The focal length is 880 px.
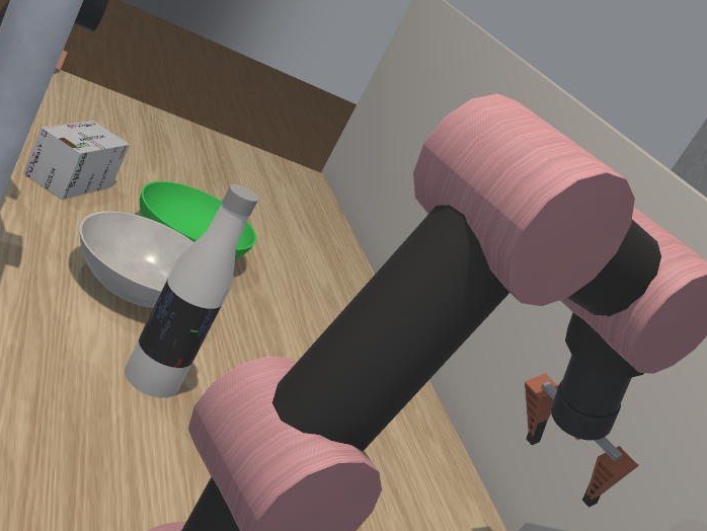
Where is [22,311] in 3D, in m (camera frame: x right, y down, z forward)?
(-0.343, 0.048, 0.911)

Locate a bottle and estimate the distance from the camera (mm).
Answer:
[189,301], 852 mm

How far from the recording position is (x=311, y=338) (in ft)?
3.845

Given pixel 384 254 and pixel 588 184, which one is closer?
pixel 588 184

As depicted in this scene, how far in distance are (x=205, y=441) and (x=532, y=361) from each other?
1.790 ft

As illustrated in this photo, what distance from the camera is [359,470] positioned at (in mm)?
582

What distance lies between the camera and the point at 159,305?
87.0cm

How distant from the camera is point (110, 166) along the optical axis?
4.045 feet

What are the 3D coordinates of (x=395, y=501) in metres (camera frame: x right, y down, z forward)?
(0.045, 0.253, 0.947)

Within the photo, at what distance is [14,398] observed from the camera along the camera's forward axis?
0.793 m

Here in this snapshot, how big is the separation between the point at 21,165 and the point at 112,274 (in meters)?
0.324

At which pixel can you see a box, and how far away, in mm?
(75, 158), 1142 mm

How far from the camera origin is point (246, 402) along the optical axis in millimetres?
603

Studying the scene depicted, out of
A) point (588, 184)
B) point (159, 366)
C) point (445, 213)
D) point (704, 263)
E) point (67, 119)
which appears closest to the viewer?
point (588, 184)

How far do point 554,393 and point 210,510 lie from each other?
0.373 meters

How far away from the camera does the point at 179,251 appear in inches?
44.12

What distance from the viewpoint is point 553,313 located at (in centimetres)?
105.1

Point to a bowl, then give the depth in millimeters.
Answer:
[131,253], 1103 millimeters

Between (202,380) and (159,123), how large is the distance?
77.1cm

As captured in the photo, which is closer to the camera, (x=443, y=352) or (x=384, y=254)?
(x=443, y=352)
